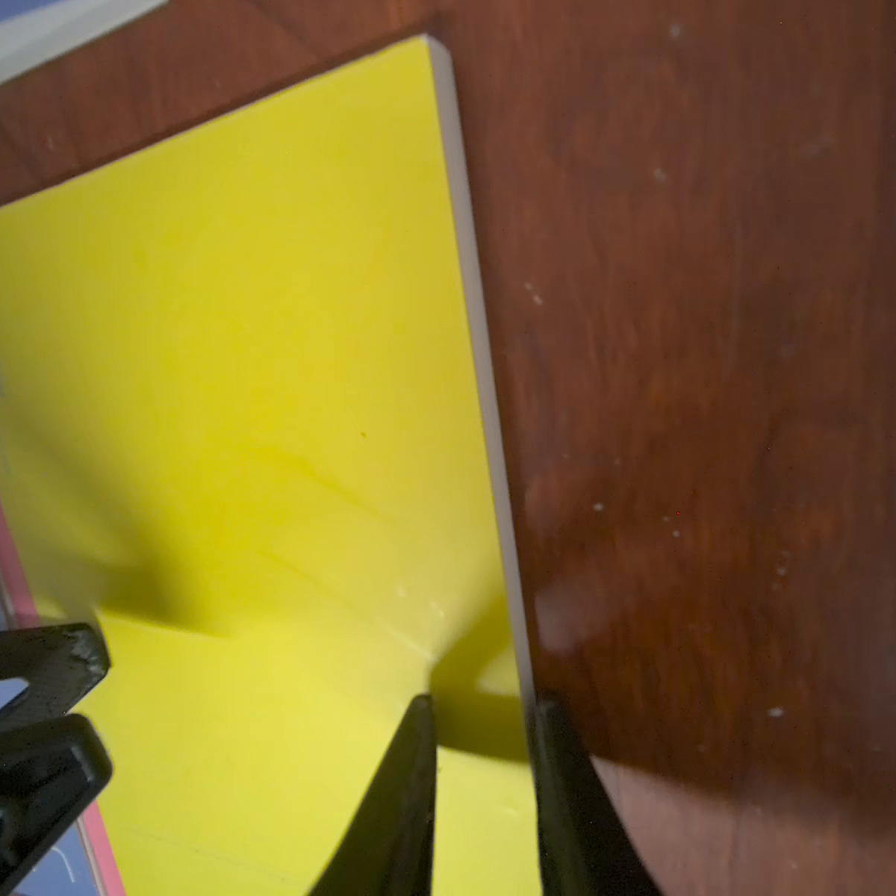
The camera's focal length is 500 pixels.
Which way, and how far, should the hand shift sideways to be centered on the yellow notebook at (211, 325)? left by 5.4 centimetres
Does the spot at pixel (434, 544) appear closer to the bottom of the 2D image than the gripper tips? no
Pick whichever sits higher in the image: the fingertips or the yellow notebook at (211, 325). the yellow notebook at (211, 325)
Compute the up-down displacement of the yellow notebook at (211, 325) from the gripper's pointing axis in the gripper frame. up by 6.4 centimetres
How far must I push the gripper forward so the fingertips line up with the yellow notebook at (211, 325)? 3.1 centimetres
